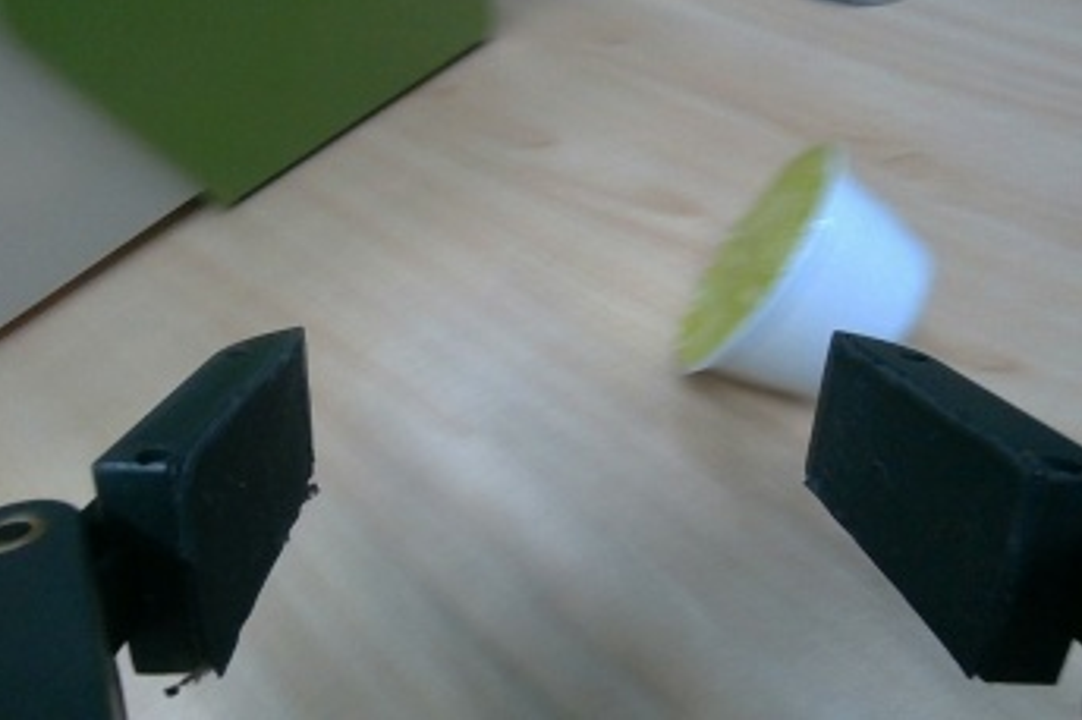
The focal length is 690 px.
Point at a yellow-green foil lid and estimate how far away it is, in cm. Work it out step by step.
Pixel: (756, 262)
Opposite edges: (686, 368), (819, 147)
Size in pixels = sqrt((819 - 686)^2 + (368 - 147)^2) = 258 px
Physical size ≈ 5.3 cm
Depth = focal length * physical size / size in pixels = 690 * 5.3 / 258 = 14.2 cm
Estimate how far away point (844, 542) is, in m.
0.134
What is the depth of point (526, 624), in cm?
12.5
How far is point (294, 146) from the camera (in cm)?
20.0
